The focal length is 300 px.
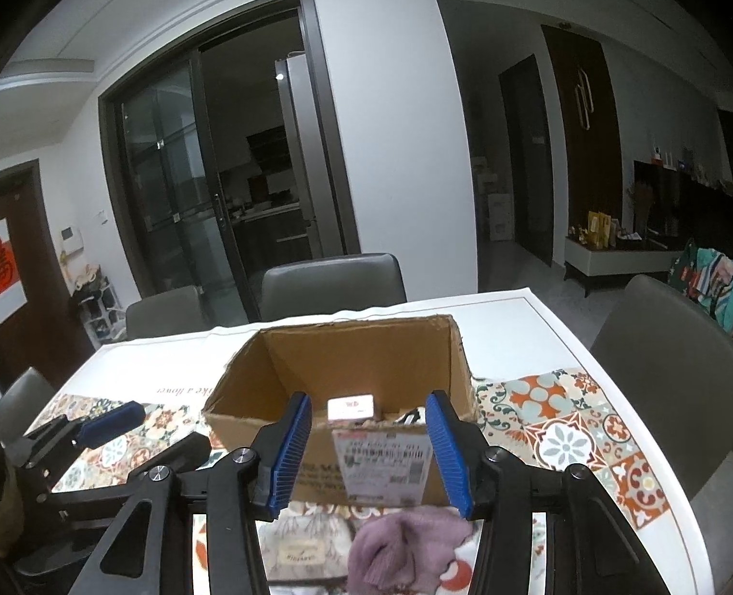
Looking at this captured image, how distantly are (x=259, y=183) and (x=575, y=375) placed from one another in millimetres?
3852

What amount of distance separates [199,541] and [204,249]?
1.725m

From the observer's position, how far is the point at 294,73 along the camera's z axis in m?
1.243

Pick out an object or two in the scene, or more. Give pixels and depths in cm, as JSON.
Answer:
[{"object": "pouch", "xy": [306, 546], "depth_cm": 20.1}, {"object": "knit", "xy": [401, 551], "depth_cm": 17.0}, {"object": "carton", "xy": [351, 406], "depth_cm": 30.6}, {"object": "table", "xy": [508, 326], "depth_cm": 52.0}, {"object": "box", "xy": [363, 374], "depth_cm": 34.8}]

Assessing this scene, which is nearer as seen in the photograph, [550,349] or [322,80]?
[550,349]

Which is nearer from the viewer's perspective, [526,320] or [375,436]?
[375,436]

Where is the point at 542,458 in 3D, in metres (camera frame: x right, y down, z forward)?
(0.206, 0.183, 0.262)

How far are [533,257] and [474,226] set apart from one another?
183.6 centimetres

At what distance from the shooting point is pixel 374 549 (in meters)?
0.173

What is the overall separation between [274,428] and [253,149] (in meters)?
3.799

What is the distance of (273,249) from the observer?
3.432 m

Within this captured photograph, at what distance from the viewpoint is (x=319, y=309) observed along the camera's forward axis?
0.716 metres

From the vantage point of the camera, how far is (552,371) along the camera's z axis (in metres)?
0.387

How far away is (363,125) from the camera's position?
3.935 ft

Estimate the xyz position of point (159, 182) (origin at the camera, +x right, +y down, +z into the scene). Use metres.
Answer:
(-1.281, -0.745, 1.424)

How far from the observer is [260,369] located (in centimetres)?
33.5

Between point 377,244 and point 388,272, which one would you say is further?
point 377,244

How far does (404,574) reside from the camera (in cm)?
16.1
